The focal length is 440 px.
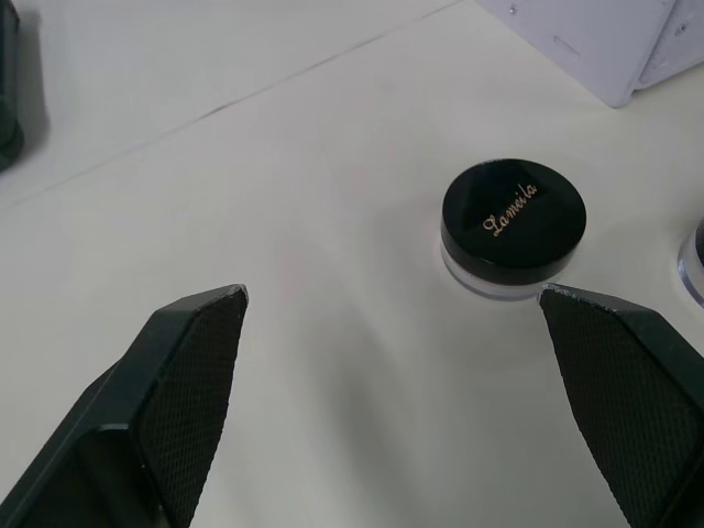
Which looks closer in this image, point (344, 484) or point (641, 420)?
point (641, 420)

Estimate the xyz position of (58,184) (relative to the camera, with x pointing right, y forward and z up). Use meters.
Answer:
(-0.170, 0.249, 0.045)

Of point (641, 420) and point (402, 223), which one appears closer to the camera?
point (641, 420)

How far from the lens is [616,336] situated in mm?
73

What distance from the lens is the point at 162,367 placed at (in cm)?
6.2

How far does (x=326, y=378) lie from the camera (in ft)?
0.526

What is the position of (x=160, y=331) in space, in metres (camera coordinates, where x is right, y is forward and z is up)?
(-0.031, 0.069, -0.011)

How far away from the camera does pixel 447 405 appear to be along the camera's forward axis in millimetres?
147

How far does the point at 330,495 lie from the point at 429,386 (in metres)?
0.049

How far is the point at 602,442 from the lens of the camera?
0.076 meters

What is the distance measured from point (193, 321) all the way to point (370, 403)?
9.8cm

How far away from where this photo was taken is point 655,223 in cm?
17.7

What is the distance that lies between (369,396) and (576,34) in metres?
0.199

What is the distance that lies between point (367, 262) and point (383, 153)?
6.6 cm

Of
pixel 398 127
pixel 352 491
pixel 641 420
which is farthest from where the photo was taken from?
pixel 398 127

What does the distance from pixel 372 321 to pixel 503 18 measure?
0.206 metres

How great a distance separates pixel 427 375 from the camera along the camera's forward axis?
155 mm

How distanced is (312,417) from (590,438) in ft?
0.315

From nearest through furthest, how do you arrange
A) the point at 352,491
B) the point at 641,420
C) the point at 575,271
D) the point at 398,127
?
the point at 641,420
the point at 352,491
the point at 575,271
the point at 398,127

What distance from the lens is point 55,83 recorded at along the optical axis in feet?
1.011

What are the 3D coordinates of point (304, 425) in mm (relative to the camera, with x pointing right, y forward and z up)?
(-16, 151, -57)

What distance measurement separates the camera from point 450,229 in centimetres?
16.0

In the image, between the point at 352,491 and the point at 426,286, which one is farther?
the point at 426,286
